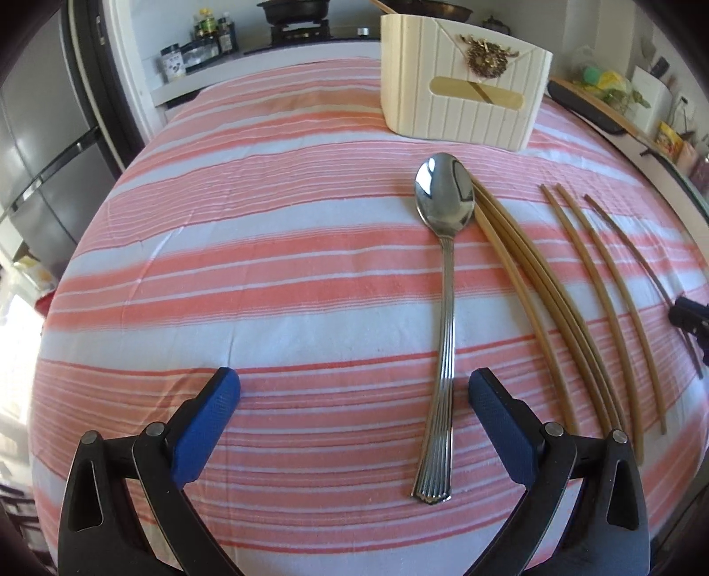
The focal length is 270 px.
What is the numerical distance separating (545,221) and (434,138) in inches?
5.18

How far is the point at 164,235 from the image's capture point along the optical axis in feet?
0.542

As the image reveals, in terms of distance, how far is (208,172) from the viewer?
0.678 ft

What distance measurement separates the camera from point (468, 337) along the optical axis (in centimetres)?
12.0

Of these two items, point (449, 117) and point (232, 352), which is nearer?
point (232, 352)

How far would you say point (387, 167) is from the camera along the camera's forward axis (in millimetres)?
195

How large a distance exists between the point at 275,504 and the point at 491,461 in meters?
0.090

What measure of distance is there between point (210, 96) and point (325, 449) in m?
0.605

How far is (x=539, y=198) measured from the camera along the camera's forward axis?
180 mm

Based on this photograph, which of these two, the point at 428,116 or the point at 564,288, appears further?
the point at 428,116

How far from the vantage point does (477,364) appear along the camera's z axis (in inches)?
4.45

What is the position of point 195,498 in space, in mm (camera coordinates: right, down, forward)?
(-68, 89, 79)

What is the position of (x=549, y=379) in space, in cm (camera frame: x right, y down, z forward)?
(9.8, 4.3, 10.5)

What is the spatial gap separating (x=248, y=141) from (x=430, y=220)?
203 millimetres

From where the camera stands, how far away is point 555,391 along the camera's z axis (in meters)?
0.101

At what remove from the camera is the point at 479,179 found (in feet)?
0.621

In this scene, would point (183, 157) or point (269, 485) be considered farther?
point (183, 157)

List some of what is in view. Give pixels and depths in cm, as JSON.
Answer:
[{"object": "striped tablecloth", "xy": [266, 248], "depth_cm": 15.3}, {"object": "steel spoon", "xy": [444, 283], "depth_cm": 13.7}]
